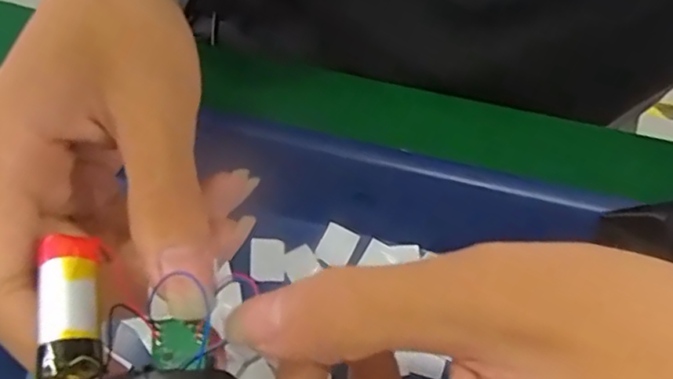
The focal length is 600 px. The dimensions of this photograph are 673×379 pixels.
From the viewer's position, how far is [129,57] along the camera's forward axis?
0.538ft

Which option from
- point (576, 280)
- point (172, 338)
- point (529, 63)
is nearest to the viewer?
point (576, 280)

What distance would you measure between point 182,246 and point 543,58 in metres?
0.199

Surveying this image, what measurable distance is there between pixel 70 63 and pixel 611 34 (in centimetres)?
21.4

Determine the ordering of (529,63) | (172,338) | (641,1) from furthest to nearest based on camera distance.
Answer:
(529,63), (641,1), (172,338)

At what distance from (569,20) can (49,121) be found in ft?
0.679

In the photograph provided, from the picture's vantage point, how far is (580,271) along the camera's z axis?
5.14 inches

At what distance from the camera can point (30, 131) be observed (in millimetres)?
145

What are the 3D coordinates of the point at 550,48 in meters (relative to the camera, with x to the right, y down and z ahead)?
(0.089, -0.060, 0.277)

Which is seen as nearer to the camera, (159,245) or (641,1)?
(159,245)

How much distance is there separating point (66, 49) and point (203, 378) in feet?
0.315

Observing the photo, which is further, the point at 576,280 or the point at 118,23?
the point at 118,23

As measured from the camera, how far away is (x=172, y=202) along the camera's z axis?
150mm

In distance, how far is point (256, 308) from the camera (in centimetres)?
14.3

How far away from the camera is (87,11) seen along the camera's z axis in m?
0.165

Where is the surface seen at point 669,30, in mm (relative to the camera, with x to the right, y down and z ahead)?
(129, -62, 263)

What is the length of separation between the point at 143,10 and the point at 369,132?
181 mm

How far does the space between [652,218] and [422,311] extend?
3.75 inches

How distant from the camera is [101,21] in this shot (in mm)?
165

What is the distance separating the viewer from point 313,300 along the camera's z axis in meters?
0.132

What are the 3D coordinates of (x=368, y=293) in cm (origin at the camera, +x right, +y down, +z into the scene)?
(0.6, 2.2, 13.1)

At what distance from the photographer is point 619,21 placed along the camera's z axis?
10.22 inches

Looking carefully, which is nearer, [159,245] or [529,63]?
[159,245]
